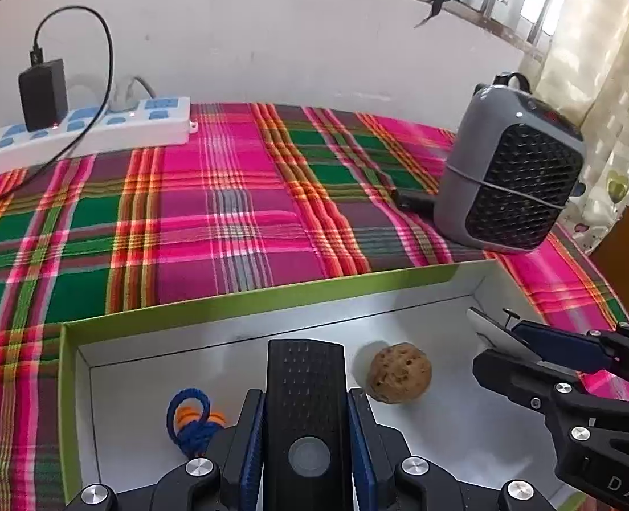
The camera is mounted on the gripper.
Say which is more distant from the camera: the spot at (412, 355) or the spot at (236, 92).
spot at (236, 92)
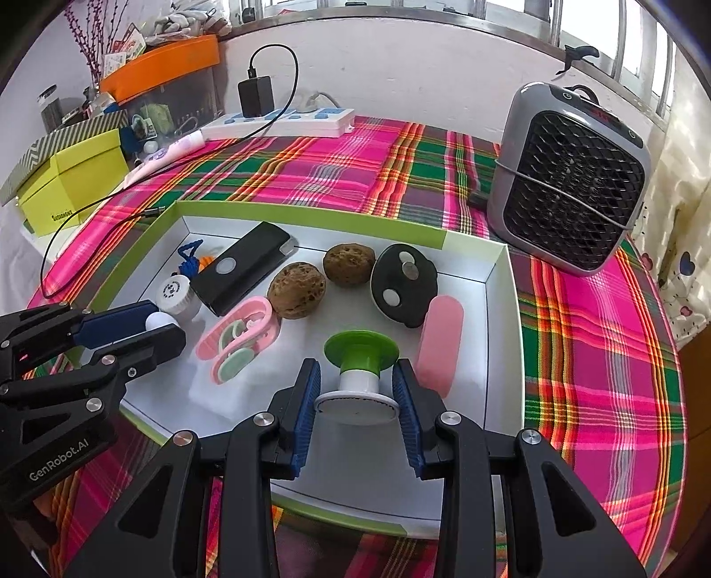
Say which is more distant from the camera: the spot at (373, 193) or the spot at (284, 365).
spot at (373, 193)
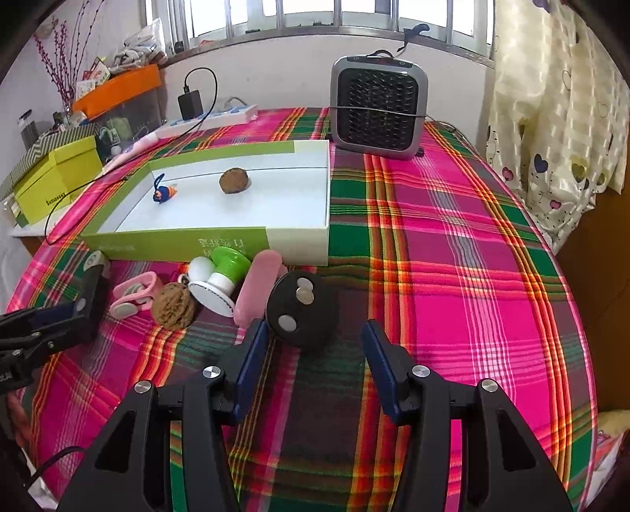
Say which is more distant from the camera: the spot at (121, 368) or the spot at (430, 254).
spot at (430, 254)
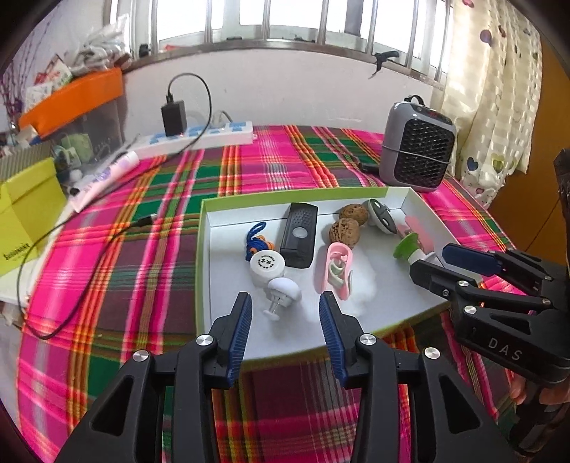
Say which is more distant from the camera: the spot at (146, 346) or the spot at (402, 231).
spot at (402, 231)
